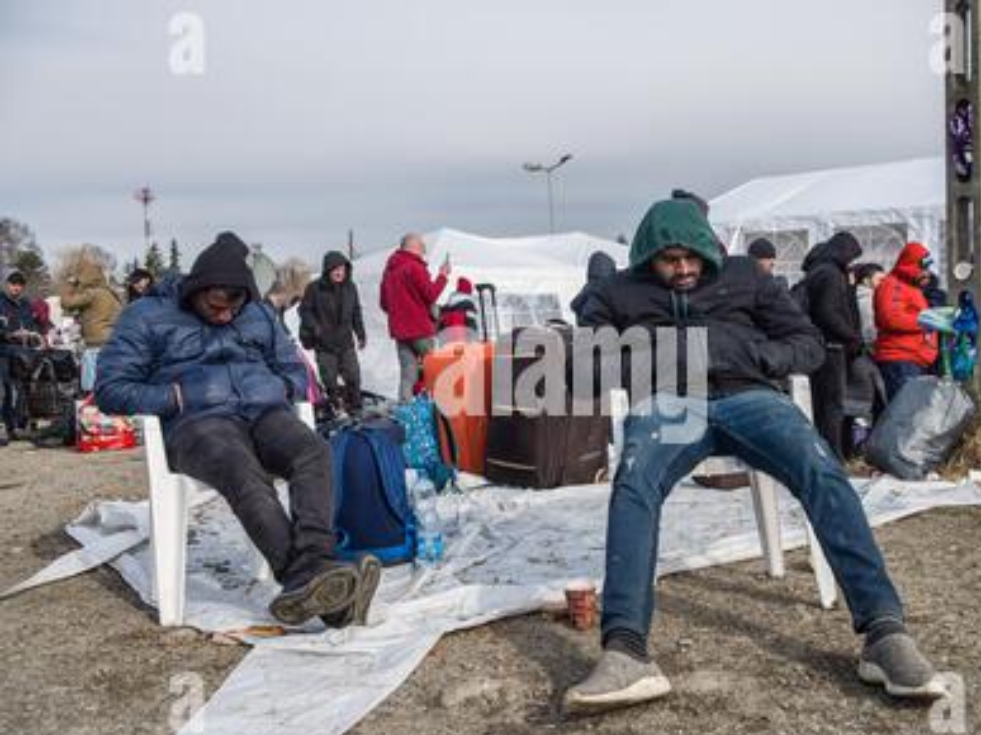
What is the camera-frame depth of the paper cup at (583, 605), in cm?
338.5
